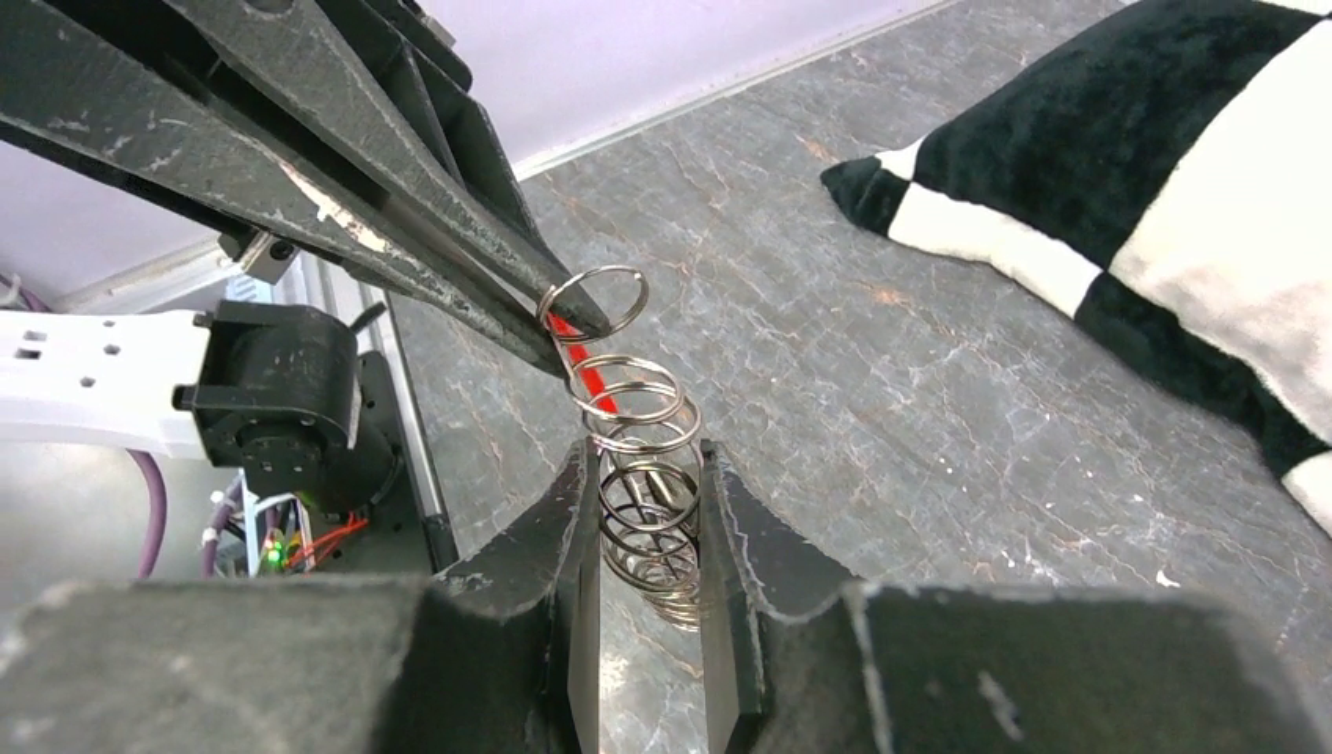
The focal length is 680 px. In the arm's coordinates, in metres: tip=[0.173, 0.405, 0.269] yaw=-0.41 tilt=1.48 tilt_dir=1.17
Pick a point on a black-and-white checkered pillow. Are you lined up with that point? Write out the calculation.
Black-and-white checkered pillow: pixel (1125, 179)
Going straight down, the gripper lands at: (724, 677)
Error right in the picture ≈ 0.237 m
Error up in the picture ≈ 0.225 m
Picture right, in the arm's axes = (cos(yaw), sin(yaw)) = (cos(-0.41), sin(-0.41)) = (0.917, -0.399)
Picture up, in the arm's axes = (-sin(yaw), cos(yaw)) = (0.399, 0.917)
Move = error right × picture right + error up × picture up = 0.237 × (0.917, -0.399) + 0.225 × (0.399, 0.917) = (0.307, 0.112) m
Target = tip + move = (0.173, 0.405) + (0.307, 0.112) = (0.480, 0.517) m
Distance to move = √(0.307² + 0.112²) = 0.327 m
Lined up (within 0.02 m)? 0.327 ≥ 0.02, so no
